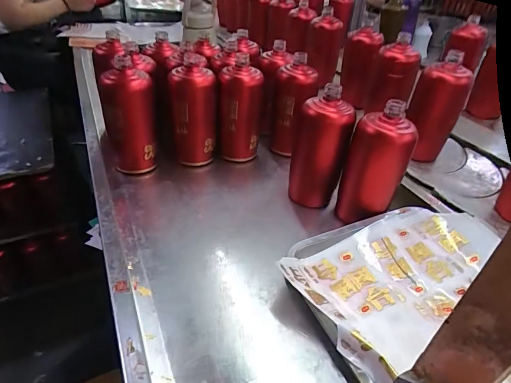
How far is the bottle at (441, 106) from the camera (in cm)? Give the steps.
Endpoints: (457, 50), (416, 161)
True size ≈ 21.4 cm
Apparent size = √((457 − 416)² + (161 − 50)²) = 118 px
Focal length ≈ 350 px
Depth = focal length × true size ÷ apparent size = 350 × 21.4 ÷ 118 = 63.5 cm
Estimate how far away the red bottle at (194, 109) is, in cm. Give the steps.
Endpoints: (191, 53), (191, 166)
True size ≈ 20.1 cm
Apparent size = 166 − 53 = 113 px
Depth = focal length × true size ÷ apparent size = 350 × 20.1 ÷ 113 = 62.3 cm
